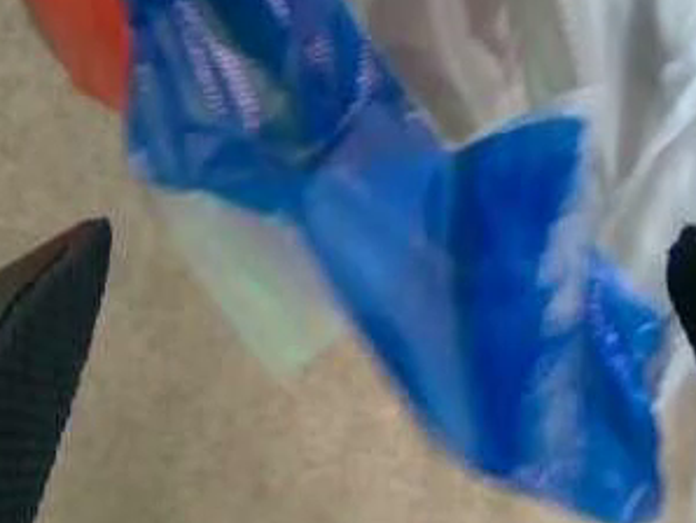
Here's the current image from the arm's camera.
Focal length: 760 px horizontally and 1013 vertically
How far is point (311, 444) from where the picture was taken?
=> Seen from the camera, point (311, 444) lies at a depth of 531 millimeters.
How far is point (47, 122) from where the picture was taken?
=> Seen from the camera, point (47, 122) lies at a depth of 447 millimeters.
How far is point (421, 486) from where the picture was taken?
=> Seen from the camera, point (421, 486) lies at a depth of 592 millimeters.
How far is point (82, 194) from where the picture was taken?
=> Seen from the camera, point (82, 194) lies at a depth of 453 millimeters.
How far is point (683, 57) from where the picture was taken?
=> Seen from the camera, point (683, 57) lies at a depth of 153 millimeters.
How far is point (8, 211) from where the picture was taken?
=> Seen from the camera, point (8, 211) lies at a depth of 422 millimeters.
